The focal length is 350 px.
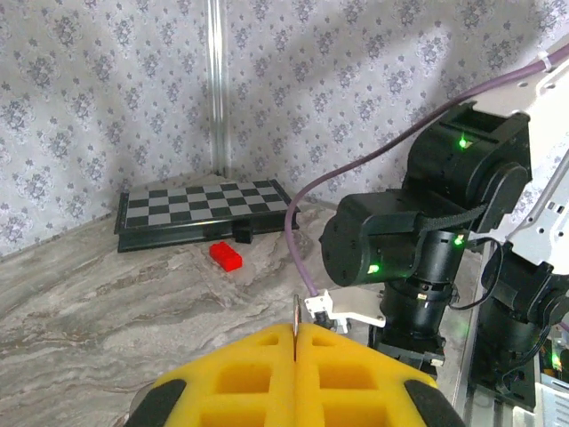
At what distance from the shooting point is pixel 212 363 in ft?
0.231

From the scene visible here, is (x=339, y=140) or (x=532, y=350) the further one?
(x=339, y=140)

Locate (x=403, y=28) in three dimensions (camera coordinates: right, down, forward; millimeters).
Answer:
(227, -370, 687)

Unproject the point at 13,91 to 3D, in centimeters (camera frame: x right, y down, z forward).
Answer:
(-45.9, -20.5, 57.5)

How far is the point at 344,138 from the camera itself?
838 mm

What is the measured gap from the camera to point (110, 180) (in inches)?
30.24

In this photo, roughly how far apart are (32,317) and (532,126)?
625 mm

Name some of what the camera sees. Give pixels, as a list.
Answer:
- thin metal keyring (295,321)

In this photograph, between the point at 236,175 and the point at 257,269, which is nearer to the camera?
the point at 257,269

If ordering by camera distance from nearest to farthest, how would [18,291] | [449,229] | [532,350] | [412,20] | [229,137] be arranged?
[449,229] → [532,350] → [18,291] → [412,20] → [229,137]

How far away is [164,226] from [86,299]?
18.0 centimetres

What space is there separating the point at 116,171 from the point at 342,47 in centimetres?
57.1

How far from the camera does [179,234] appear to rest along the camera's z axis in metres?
0.662

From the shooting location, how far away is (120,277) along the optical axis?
0.573 meters

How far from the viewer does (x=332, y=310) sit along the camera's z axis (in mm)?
337

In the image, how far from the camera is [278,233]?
0.721 m

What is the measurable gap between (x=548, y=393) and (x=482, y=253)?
0.327 meters

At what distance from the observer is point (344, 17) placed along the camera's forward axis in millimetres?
736
